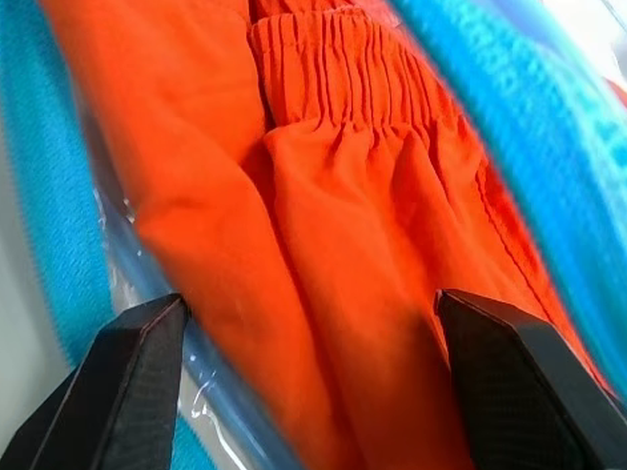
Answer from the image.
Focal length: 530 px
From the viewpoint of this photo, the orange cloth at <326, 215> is 10.1 cm away.
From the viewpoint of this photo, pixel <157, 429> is 7.6 cm away.
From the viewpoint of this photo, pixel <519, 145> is 10.7 cm away.
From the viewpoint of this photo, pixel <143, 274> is 9.9 cm away.
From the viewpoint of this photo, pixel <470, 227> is 12.7 cm away.
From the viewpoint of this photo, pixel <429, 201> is 12.1 cm away.
